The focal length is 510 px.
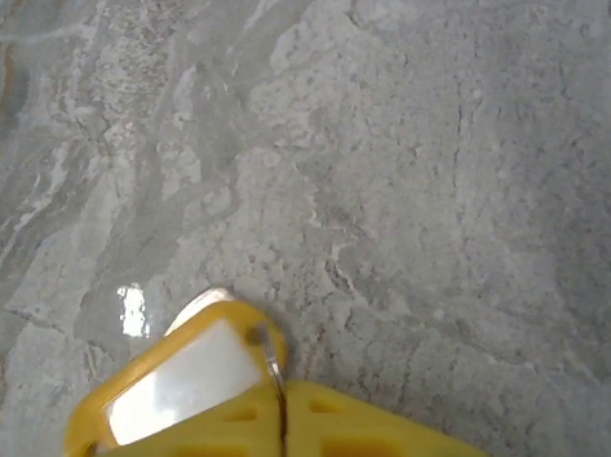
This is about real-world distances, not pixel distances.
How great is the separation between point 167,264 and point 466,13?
0.088m

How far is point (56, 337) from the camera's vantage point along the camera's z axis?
4.19 inches

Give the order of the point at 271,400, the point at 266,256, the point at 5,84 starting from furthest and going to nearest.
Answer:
the point at 5,84, the point at 266,256, the point at 271,400

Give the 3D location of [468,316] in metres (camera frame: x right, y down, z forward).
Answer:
(0.031, 0.017, 0.098)

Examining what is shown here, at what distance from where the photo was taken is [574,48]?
0.110 m

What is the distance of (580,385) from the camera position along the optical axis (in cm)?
9.3

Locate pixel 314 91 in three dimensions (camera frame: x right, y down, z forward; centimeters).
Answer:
(0.2, -3.1, 11.5)

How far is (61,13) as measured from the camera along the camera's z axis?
0.131 metres

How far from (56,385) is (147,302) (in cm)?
2.6

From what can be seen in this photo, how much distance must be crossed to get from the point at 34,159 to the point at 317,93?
71 millimetres

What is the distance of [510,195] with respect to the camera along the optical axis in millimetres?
103

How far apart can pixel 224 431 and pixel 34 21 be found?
12.1cm

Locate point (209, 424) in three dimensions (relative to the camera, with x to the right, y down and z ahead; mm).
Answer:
(-14, 29, 76)

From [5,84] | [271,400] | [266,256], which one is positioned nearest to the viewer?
[271,400]

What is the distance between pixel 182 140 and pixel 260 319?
0.046 metres

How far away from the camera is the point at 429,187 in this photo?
105 mm

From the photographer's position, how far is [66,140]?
0.392 feet

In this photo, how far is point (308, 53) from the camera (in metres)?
0.118

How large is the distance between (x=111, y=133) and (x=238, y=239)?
4.2cm

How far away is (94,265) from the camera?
110 millimetres

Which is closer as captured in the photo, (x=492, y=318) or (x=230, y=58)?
(x=492, y=318)

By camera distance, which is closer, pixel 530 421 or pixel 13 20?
pixel 530 421

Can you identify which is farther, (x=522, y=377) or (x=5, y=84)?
(x=5, y=84)
